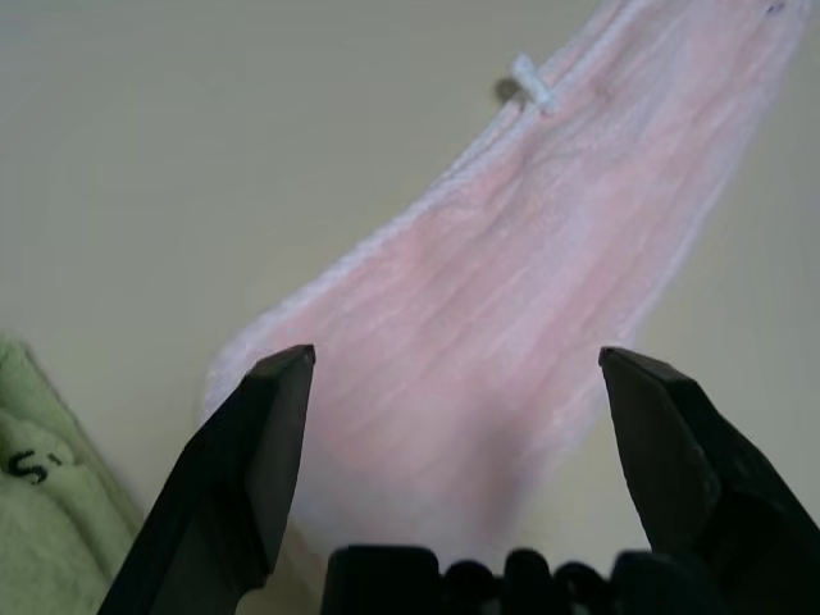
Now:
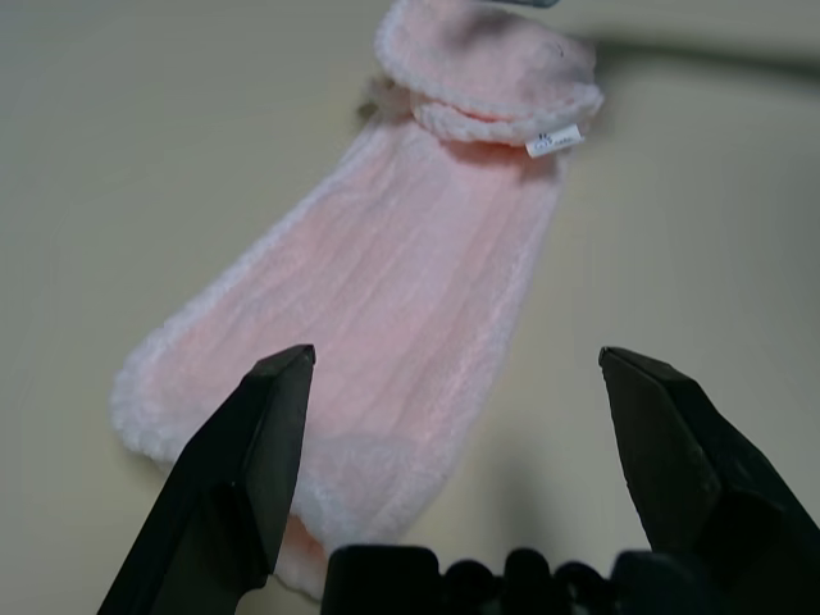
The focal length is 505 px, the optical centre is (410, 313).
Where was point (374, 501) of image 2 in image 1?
[548, 404]
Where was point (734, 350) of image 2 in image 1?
out of view
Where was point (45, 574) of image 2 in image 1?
hidden
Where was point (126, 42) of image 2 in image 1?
out of view
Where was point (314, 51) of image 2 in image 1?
out of view
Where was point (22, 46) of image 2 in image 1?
out of view
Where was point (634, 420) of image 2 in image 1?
on the gripper
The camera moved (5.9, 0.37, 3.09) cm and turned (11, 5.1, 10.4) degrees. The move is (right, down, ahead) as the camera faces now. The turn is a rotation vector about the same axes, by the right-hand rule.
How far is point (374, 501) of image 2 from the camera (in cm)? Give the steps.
Same point in image 1: (548, 404)
Lens distortion: small
Without the rotation = (548, 404) rotated by (-11, -5.1, -10.4) degrees = (530, 481)
Disparity in x = 530 - 374 = 156 px
Pixels from centre = 530 - 410 = 120 px
Depth = (focal length * move right - pixels from centre * move ahead) / disparity = (505 * 5.9 - 120 * 3.09) / 156 = (2979.5 - 370.8) / 156 = 2608.7 / 156 = 16.7 cm
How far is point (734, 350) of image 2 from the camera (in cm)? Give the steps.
Same point in image 1: out of view, so can't triangulate
Estimated depth ≈ 21.0 cm
